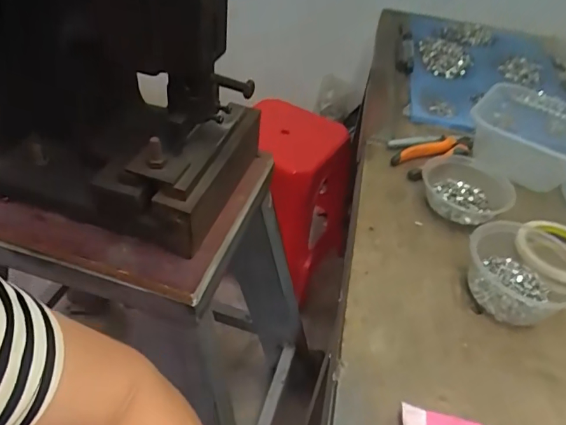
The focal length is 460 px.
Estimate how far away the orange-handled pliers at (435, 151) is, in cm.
67.7
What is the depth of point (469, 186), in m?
0.59
